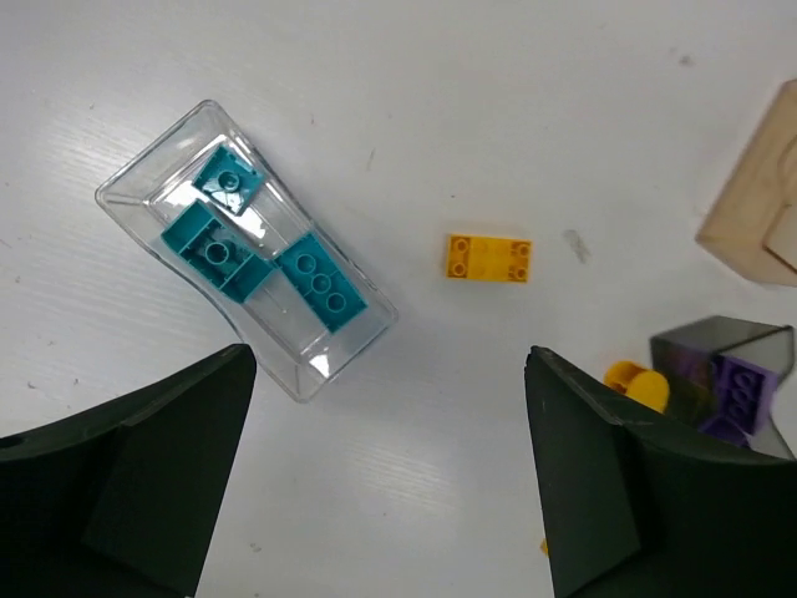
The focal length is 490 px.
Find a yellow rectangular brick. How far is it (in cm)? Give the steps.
Position in the image: (488, 259)
Edge pixels: (485, 280), (489, 236)
Size in pixels = √((489 − 485)² + (280 − 236)²) = 44 px
Real size ≈ 3.1 cm
Depth = focal length × real size / size in pixels = 490 × 3.1 / 44 = 34.5 cm
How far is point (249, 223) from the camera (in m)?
0.324
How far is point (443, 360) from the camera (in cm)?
37.2
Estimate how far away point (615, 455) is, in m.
0.076
